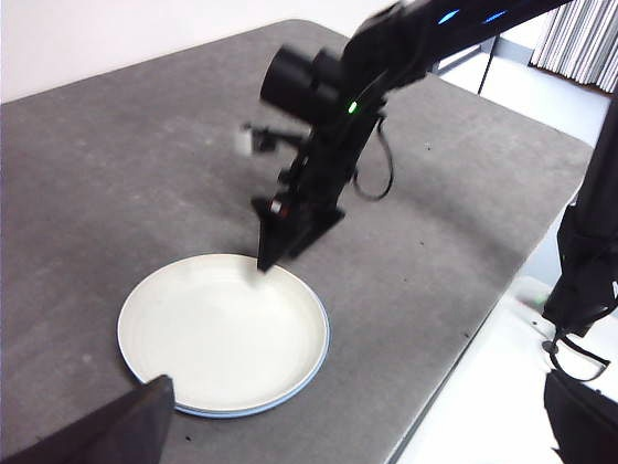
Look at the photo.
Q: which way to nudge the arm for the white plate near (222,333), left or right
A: Left, as far as I can tell.
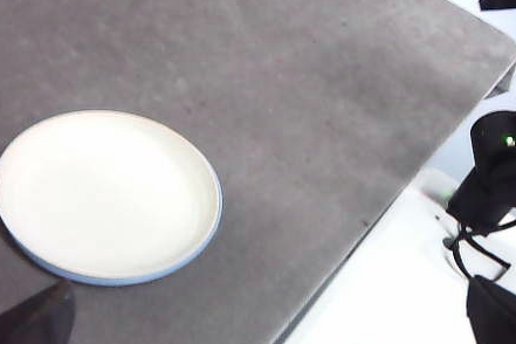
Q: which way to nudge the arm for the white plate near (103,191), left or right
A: Left, as far as I can tell.
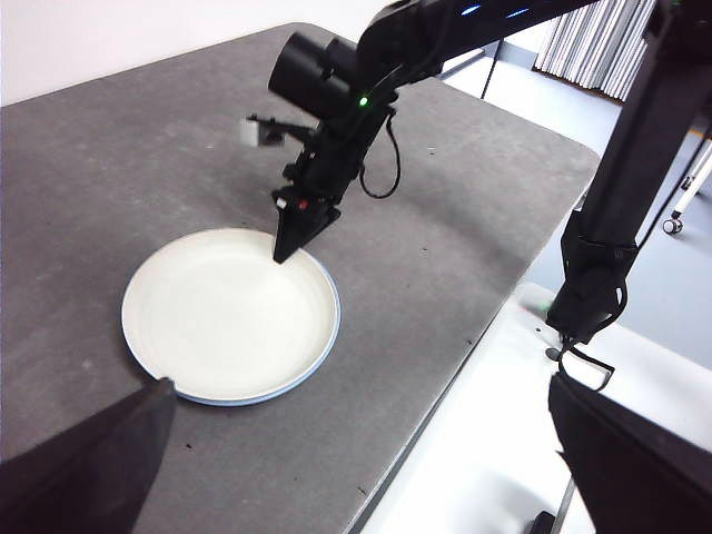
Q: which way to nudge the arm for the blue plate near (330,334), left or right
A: Left, as far as I can tell.
